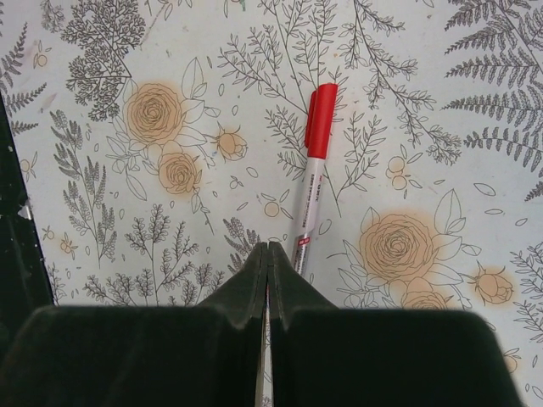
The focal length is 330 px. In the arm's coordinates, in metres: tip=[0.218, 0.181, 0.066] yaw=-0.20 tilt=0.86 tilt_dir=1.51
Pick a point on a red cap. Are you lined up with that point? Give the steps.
Red cap: at (323, 97)
Spot straight below the gripper: (283, 236)
Gap right in the picture ≈ 0.024 m
Gap up in the picture ≈ 0.078 m
Picture right, in the arm's axes = (cos(yaw), sin(yaw)) = (cos(-0.20), sin(-0.20)) = (0.980, -0.199)
Picture up, in the arm's axes = (-sin(yaw), cos(yaw)) = (0.199, 0.980)
Move = gap right * picture right + gap up * picture up = 0.024 * (0.980, -0.199) + 0.078 * (0.199, 0.980) = (0.039, 0.072) m
Goal = tip + move = (0.218, 0.181) + (0.039, 0.072) = (0.257, 0.253) m
Length of the move = sqrt(0.039^2 + 0.072^2) = 0.082 m
Lined up (within 0.02 m)? 0.082 >= 0.02, so no
